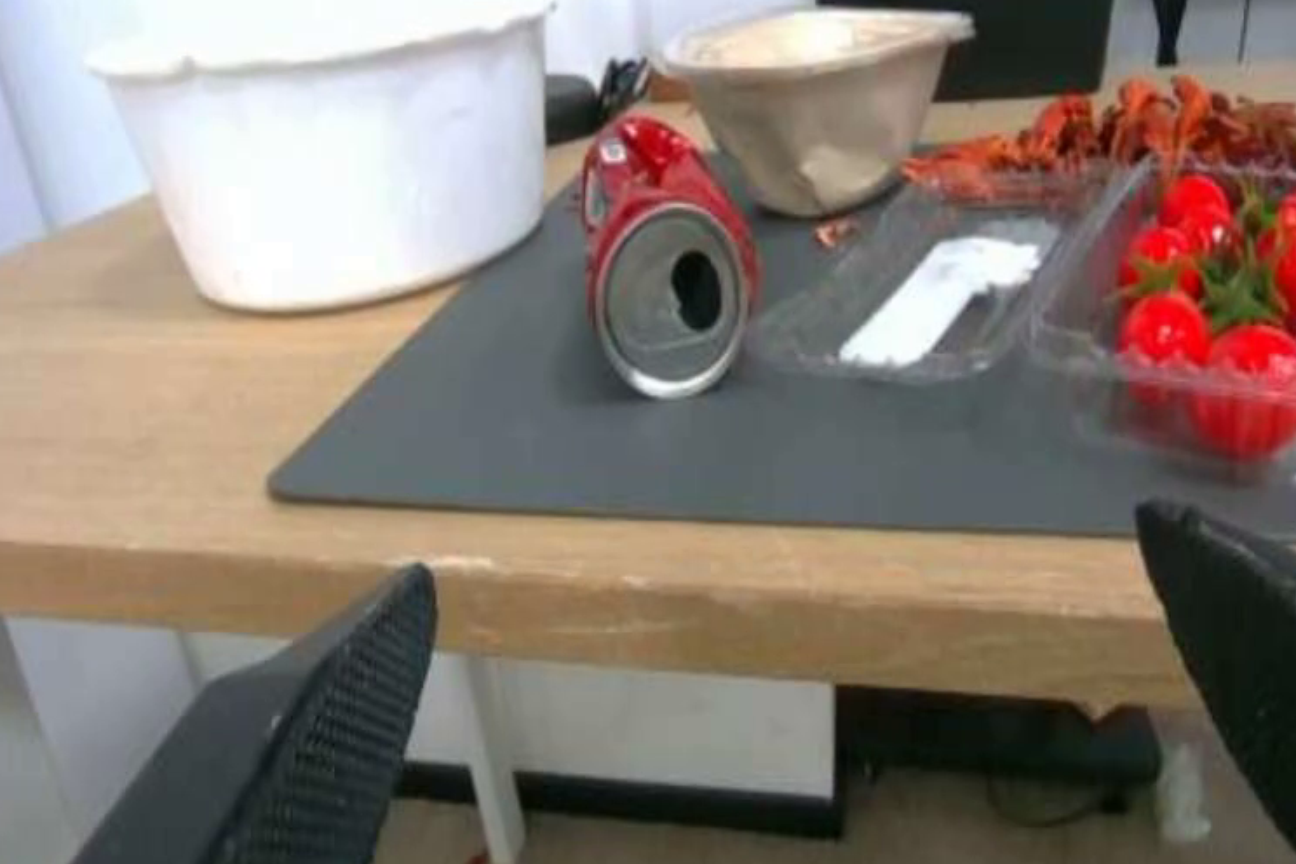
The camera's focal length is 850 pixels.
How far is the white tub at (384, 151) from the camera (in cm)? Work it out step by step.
Real size ≈ 18.5 cm
Endpoints: (154, 184), (542, 129)
Apparent size = √((542 - 154)² + (184 - 129)²) = 392 px
Depth = focal length · real size / apparent size = 850 · 18.5 / 392 = 40.1 cm
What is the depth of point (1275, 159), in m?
0.420
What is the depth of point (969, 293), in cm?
34.7
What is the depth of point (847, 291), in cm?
35.8
